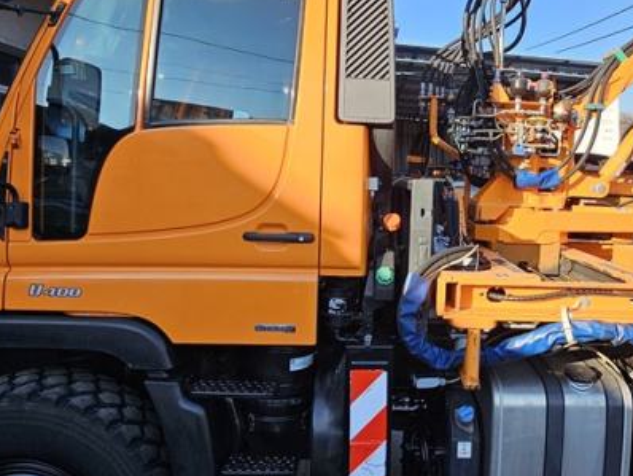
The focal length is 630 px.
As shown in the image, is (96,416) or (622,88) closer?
(96,416)

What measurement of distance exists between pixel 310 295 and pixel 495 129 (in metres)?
2.10

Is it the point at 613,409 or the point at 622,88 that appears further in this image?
the point at 622,88

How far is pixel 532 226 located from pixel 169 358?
8.79 feet

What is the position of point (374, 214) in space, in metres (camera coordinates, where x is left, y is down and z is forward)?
(-0.27, -0.11, 2.80)

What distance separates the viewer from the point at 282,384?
2654 millimetres

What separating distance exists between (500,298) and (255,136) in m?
1.15

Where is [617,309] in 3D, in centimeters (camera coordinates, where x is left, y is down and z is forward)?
(-119, 28, 235)

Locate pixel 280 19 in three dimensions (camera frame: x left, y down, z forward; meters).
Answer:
(0.13, -0.88, 2.55)

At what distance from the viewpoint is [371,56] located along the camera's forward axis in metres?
2.45

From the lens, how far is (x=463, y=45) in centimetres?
389

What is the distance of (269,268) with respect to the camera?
256 cm

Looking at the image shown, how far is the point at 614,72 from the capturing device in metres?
4.23

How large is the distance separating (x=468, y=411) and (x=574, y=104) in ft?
9.21

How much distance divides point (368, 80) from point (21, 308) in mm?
1572

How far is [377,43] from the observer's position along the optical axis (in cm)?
246

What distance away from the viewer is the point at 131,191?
2579mm

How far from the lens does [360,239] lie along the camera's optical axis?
2.52 metres

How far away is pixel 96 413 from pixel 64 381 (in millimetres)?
205

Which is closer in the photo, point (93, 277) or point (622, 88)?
point (93, 277)

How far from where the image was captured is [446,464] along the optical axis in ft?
8.39
